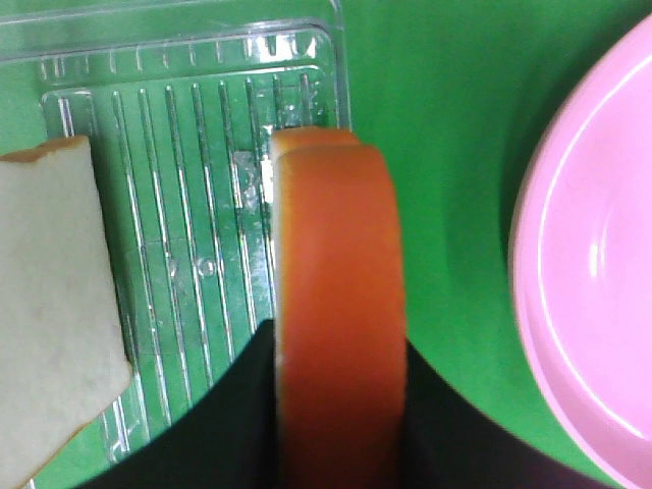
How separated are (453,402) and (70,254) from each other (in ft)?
0.524

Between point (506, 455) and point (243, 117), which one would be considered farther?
point (243, 117)

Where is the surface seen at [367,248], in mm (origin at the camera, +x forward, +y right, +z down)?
(78, 7, 4)

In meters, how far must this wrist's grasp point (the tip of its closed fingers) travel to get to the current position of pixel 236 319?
0.108

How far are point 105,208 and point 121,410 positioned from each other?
0.093 metres

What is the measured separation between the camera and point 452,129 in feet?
0.666

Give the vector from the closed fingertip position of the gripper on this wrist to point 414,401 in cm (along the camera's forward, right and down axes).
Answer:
(-4.0, 1.4, -0.3)

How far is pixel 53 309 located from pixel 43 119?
0.083m

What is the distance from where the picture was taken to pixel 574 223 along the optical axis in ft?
0.640

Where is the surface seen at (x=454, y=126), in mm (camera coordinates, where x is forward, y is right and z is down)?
(203, 53, -38)

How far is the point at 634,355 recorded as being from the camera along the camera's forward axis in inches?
8.19

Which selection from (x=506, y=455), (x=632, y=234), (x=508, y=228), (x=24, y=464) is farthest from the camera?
(x=508, y=228)

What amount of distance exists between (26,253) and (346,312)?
0.135 meters

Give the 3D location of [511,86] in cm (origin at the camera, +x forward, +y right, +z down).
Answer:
(19.9, 7.4, -5.4)

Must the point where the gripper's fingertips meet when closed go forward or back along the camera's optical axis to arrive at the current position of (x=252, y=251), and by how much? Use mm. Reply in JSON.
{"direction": "forward", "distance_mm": 94}

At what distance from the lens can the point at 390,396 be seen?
7.7 centimetres

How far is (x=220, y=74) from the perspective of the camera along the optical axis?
202mm

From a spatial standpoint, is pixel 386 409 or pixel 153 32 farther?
pixel 153 32

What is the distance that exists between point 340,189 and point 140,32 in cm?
15.8

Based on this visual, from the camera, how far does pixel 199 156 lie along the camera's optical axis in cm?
20.9

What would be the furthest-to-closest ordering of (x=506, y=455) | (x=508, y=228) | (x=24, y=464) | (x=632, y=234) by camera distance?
1. (x=508, y=228)
2. (x=632, y=234)
3. (x=24, y=464)
4. (x=506, y=455)

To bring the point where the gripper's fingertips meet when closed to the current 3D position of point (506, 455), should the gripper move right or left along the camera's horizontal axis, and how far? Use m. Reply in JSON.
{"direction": "right", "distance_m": 0.024}

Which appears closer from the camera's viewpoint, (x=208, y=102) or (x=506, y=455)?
(x=506, y=455)

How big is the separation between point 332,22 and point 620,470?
0.203 meters

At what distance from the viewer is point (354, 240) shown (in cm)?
7.8

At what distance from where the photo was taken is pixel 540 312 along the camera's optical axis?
0.190 m

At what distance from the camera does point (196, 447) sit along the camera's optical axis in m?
0.069
